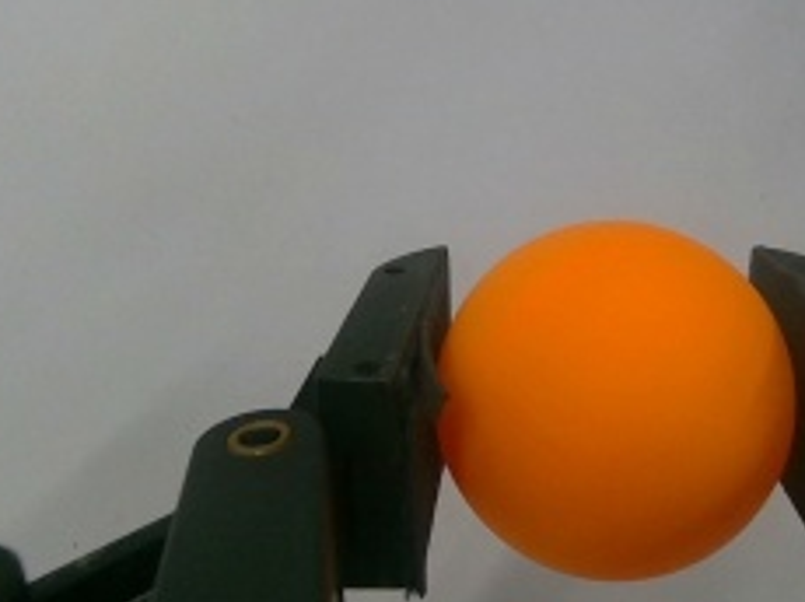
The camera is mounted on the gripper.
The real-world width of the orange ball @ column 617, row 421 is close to 3.9 cm.
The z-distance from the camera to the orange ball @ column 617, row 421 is 7.8 cm.
